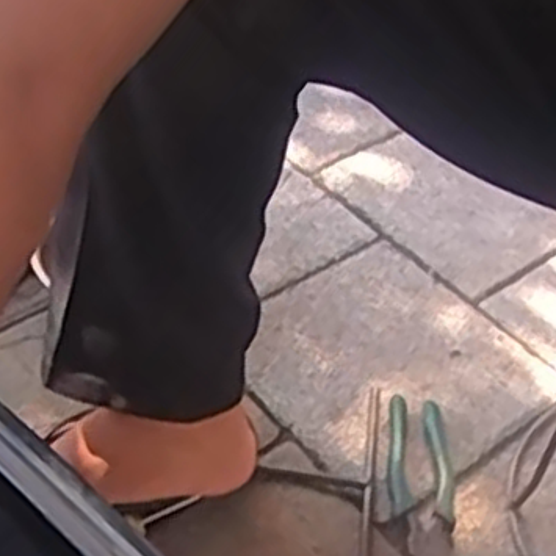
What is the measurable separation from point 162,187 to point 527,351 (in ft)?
1.46

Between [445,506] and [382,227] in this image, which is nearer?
[445,506]

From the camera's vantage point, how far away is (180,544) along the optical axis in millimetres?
770

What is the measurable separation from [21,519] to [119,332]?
18.2cm

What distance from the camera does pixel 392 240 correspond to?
1041 millimetres

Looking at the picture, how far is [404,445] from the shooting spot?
841mm

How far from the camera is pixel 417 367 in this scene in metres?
0.91

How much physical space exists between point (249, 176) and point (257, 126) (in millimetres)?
34

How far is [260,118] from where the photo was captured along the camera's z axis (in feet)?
2.04

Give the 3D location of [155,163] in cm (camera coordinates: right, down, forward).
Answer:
(-8.0, -7.5, 63.3)

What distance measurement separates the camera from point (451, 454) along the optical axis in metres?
0.84

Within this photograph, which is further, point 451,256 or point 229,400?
point 451,256

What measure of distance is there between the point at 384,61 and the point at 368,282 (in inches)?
17.70

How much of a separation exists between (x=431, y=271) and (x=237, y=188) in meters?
0.42

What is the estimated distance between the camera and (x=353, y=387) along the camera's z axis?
89.1 cm

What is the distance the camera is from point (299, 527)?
2.597 feet

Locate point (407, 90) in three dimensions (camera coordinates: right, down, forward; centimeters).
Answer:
(7.5, -10.9, 56.5)

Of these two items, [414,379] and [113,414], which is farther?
[414,379]

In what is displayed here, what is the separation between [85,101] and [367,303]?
0.63 metres

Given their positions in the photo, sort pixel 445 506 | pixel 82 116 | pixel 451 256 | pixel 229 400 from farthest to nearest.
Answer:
pixel 451 256 > pixel 445 506 > pixel 229 400 > pixel 82 116

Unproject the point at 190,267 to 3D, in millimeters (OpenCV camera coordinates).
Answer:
(-59, -8, 660)

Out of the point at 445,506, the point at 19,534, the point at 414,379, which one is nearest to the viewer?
the point at 19,534

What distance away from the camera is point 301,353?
916mm
